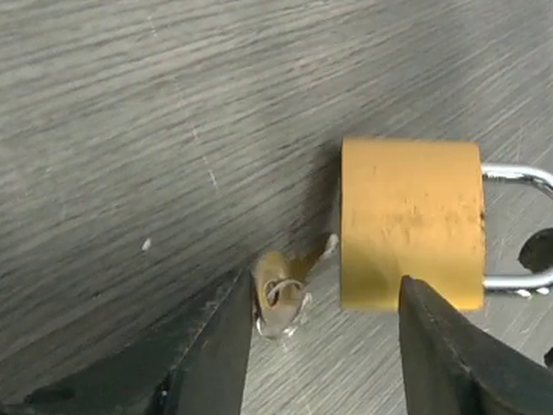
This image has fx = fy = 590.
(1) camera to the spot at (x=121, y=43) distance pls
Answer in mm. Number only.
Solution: 118
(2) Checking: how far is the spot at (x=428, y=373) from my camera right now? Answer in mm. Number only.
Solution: 100
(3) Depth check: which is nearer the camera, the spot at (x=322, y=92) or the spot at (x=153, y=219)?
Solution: spot at (x=153, y=219)
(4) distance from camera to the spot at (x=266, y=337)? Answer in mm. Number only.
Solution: 156
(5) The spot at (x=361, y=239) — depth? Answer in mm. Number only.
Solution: 152
